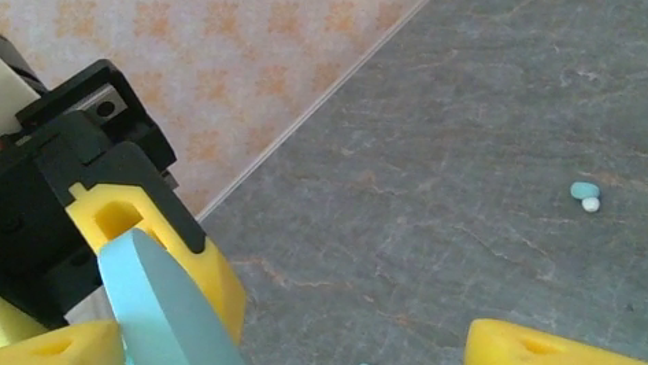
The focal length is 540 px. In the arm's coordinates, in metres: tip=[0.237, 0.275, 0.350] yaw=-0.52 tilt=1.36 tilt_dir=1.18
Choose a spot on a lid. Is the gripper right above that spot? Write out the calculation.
Lid: at (185, 354)
Going straight down, the gripper lands: below the picture
Offset right in the picture ≈ -0.012 m
Offset up in the picture ≈ -0.005 m (as if seen from straight overhead; perspective puts the point's pixel above the landing spot)
Picture right, in the arm's axes = (cos(yaw), sin(yaw)) = (cos(-0.52), sin(-0.52)) = (0.868, -0.497)
Picture up, in the arm's axes = (-sin(yaw), cos(yaw)) = (0.497, 0.868)
Move = offset right · picture right + offset up · picture up = -0.012 · (0.868, -0.497) + (-0.005) · (0.497, 0.868) = (-0.013, 0.002) m
Goal = tip + move = (0.237, 0.275) + (-0.013, 0.002) = (0.224, 0.277) m
Distance to move = √((-0.013)² + 0.002²) = 0.013 m
Lined up (within 0.02 m)? 0.013 < 0.02, so yes
